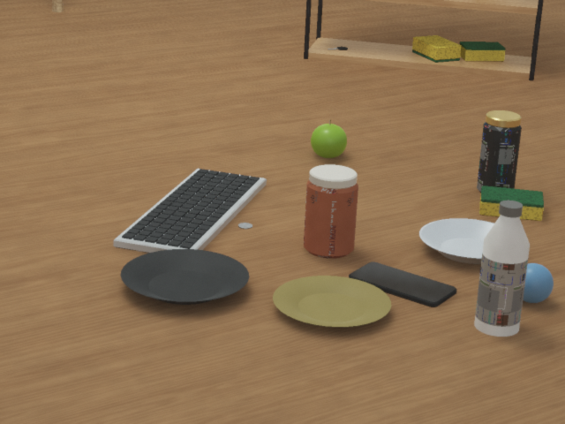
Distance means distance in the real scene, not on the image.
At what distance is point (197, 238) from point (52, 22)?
1547 millimetres

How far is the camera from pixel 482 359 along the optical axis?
1.615 metres

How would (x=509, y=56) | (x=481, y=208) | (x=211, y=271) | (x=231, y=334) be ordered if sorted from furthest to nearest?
(x=509, y=56) > (x=481, y=208) > (x=211, y=271) > (x=231, y=334)

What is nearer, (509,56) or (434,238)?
(434,238)

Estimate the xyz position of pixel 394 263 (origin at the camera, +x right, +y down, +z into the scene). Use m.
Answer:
(0.170, 0.079, 1.894)

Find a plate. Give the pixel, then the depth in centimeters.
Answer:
(457,238), 198.8 centimeters

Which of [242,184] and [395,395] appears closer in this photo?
[395,395]

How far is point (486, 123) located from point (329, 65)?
2.894 ft

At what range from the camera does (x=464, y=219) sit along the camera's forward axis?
6.612ft

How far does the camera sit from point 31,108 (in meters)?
2.557

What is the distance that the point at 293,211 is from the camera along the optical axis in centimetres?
207.9

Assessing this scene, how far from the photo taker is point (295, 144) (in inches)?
95.01

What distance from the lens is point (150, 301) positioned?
5.682 ft

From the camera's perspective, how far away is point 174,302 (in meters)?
1.717

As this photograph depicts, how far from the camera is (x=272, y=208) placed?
6.855 feet

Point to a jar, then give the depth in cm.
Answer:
(500, 149), 214.8 cm

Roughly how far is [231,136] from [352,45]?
0.782 metres

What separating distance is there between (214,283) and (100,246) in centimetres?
21.9

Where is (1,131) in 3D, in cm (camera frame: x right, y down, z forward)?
(-54.3, -15.6, 240.8)
